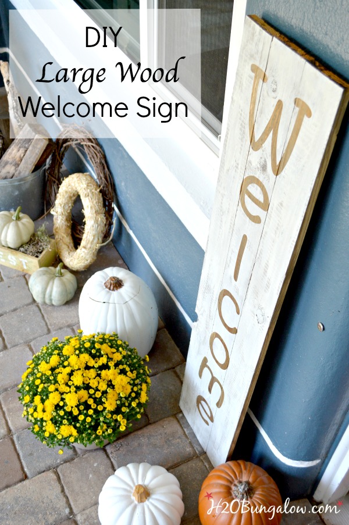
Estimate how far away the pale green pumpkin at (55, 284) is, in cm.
285.7
